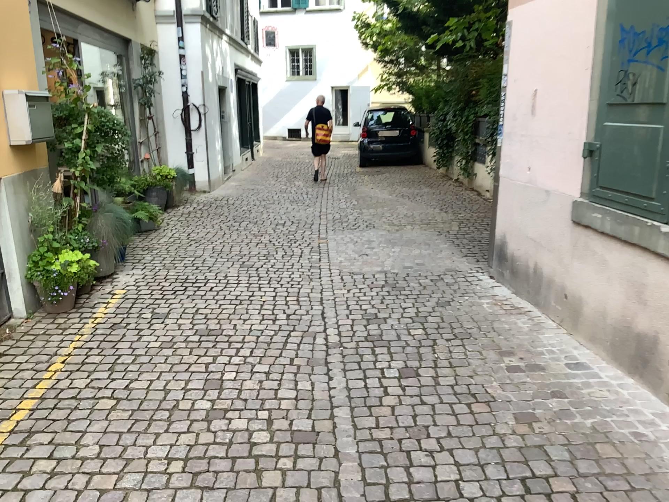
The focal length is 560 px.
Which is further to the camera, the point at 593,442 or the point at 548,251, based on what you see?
the point at 548,251

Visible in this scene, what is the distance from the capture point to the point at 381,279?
4.94 metres

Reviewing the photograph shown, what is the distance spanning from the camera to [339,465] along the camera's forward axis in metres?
2.36

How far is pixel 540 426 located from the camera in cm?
261

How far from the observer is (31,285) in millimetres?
4004

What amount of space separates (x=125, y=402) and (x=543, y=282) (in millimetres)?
2856

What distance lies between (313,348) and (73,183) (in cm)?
241

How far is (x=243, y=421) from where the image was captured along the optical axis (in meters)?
2.68

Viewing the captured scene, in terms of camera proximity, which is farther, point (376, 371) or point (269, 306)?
point (269, 306)

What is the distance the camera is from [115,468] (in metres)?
2.32

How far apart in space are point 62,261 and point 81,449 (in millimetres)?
1911

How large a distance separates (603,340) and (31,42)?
4395mm

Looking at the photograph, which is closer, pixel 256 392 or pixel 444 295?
pixel 256 392

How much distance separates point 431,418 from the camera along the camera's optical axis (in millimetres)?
2715

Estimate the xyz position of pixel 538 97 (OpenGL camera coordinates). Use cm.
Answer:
(149, 110, -395)

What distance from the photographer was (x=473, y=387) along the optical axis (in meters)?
3.00

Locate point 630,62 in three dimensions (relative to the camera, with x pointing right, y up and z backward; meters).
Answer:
(1.56, 0.98, -2.89)

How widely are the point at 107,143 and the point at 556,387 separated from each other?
3.80 meters

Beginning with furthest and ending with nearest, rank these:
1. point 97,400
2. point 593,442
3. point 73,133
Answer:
point 73,133 → point 97,400 → point 593,442

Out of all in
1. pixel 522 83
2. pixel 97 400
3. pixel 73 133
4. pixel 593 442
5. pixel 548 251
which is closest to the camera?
pixel 593 442

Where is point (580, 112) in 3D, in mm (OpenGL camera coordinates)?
(1551, 857, -3434)

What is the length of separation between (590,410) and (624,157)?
1351 millimetres

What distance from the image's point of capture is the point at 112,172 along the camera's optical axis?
4.70 meters
